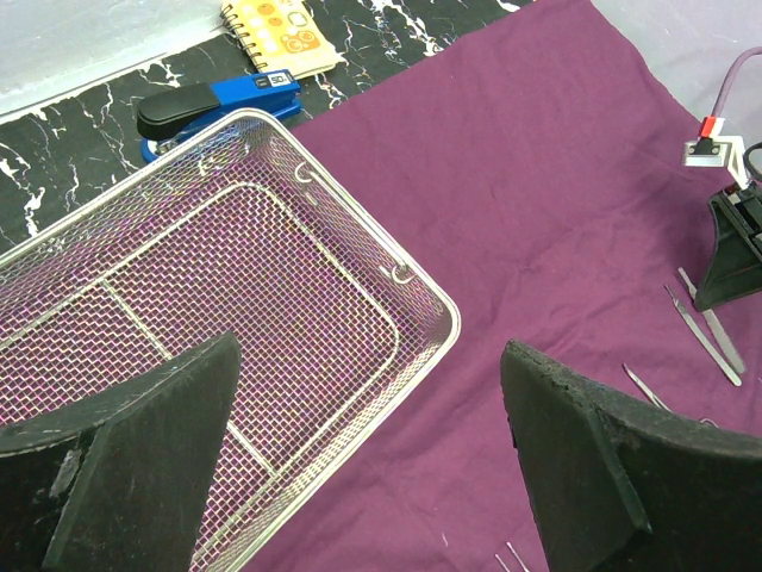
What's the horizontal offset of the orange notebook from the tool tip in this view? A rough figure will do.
About 9 cm left.

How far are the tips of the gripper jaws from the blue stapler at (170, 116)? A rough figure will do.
It's 31 cm.

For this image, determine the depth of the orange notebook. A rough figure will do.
Close to 46 cm.

